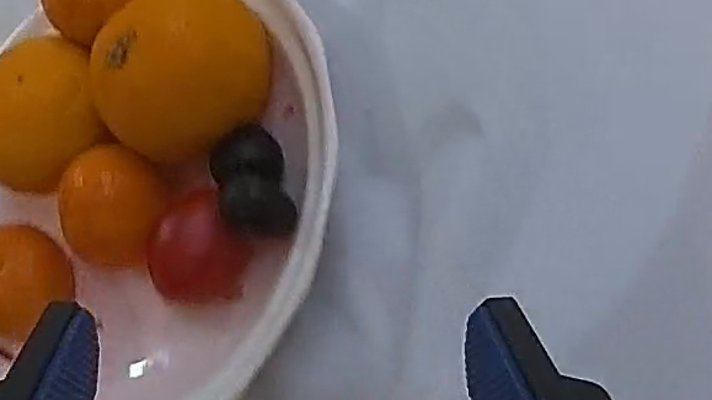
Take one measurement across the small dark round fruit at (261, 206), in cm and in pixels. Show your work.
True size ≈ 2.3 cm
Edge pixels: (218, 206), (295, 206)
Apparent size = 295 − 218 = 77 px
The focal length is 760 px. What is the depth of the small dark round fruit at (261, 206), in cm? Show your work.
Depth = focal length × true size / apparent size = 760 × 2.3 / 77 = 22.7 cm
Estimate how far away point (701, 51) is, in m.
0.173
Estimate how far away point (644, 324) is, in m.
0.163
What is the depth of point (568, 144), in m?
0.186
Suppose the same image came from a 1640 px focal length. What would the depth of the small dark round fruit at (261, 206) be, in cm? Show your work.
Depth = focal length × true size / apparent size = 1640 × 2.3 / 77 = 49.0 cm
